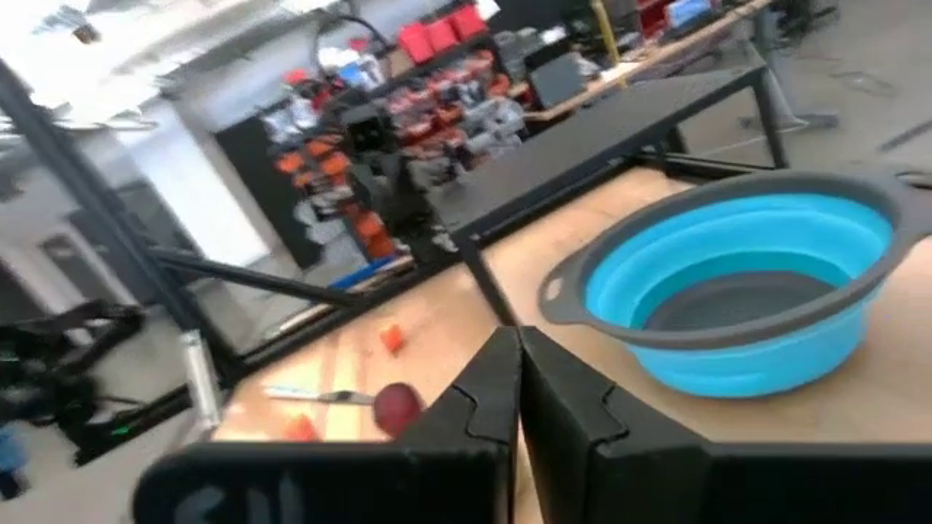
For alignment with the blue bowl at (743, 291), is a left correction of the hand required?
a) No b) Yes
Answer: a
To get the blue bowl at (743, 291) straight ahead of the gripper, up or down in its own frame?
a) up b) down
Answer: b
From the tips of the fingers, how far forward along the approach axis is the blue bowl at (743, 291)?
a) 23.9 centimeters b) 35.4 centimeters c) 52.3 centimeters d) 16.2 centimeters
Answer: a
